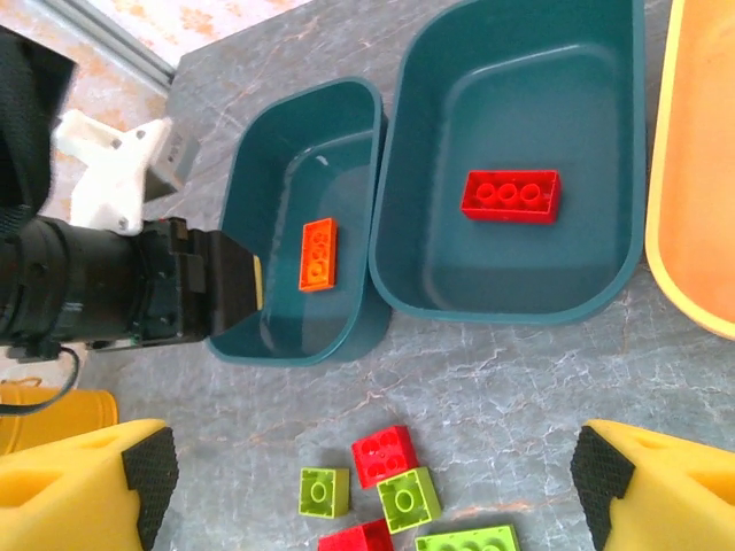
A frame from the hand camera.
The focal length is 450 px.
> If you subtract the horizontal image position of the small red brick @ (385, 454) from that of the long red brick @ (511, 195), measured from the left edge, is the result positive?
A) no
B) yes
B
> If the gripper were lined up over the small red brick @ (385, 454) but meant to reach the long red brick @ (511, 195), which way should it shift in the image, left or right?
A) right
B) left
A
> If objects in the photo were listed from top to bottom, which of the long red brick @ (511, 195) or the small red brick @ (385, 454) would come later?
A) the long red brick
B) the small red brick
B
